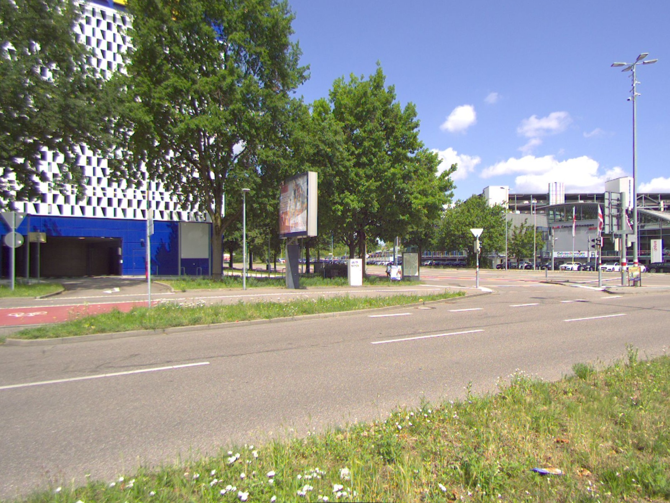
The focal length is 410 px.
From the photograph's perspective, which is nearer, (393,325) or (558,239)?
(393,325)

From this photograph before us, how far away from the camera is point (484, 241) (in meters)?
66.4

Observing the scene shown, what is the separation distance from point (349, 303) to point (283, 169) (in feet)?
45.2

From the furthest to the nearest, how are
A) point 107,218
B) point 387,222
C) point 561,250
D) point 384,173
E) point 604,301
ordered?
point 561,250 > point 107,218 > point 387,222 > point 384,173 > point 604,301

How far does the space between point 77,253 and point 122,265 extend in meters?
9.00

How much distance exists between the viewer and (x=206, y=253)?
31313 millimetres

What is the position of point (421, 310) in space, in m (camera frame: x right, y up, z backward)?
(2.58, -1.69, -12.19)

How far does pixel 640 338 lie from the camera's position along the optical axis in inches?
293

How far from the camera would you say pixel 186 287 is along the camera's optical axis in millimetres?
18601

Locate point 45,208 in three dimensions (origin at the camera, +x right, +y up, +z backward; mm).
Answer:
(-21688, 3119, -31697)

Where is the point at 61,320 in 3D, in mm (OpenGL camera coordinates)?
(-6363, -1555, -9832)

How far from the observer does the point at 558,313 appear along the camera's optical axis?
37.1 ft

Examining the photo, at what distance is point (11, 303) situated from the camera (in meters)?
14.0

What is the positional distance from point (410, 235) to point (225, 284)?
6222cm

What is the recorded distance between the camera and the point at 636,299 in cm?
1520

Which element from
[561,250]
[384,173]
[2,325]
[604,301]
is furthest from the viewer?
[561,250]

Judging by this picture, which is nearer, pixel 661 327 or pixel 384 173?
pixel 661 327

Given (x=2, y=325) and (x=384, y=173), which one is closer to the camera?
(x=2, y=325)

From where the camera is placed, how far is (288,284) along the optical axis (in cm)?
2094

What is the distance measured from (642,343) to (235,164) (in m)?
20.4

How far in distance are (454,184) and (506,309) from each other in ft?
74.9

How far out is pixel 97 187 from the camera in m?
33.6

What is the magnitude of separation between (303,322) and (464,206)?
6805 centimetres
